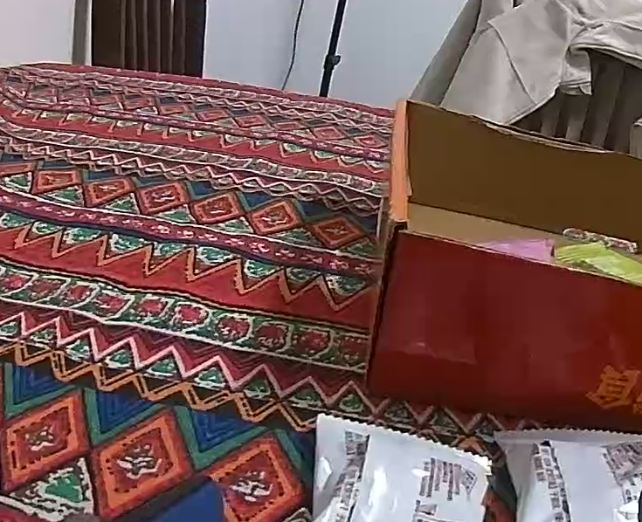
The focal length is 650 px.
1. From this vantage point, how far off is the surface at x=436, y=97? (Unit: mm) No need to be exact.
1209
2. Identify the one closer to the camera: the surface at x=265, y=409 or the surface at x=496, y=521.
surface at x=496, y=521
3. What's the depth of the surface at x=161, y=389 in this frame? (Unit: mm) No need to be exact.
233
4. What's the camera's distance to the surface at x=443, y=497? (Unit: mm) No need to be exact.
184
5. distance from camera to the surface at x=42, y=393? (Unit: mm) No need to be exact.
220
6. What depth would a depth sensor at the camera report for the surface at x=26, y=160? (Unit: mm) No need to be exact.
417
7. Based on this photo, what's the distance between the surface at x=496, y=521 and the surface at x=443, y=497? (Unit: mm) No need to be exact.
26
